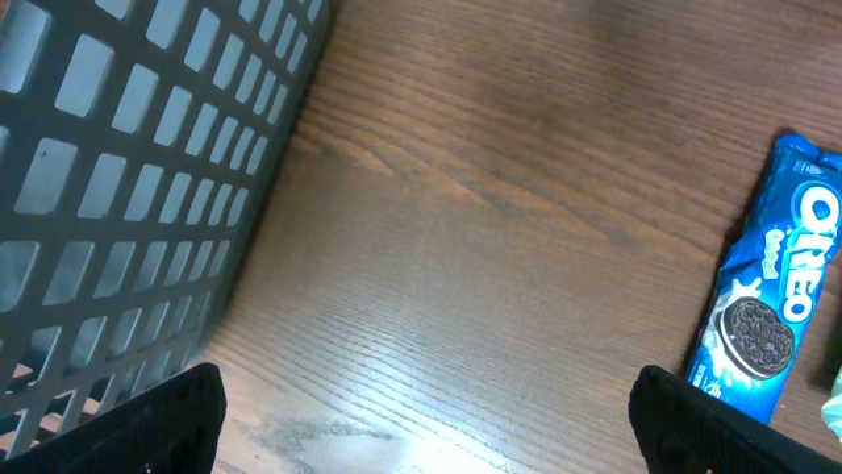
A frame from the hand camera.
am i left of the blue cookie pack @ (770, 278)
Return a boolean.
True
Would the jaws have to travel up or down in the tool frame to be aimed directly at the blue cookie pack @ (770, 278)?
Down
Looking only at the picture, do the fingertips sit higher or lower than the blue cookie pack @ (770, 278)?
Lower
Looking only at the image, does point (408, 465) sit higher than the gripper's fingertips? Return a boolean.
False
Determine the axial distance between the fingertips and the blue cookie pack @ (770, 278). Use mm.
152 mm
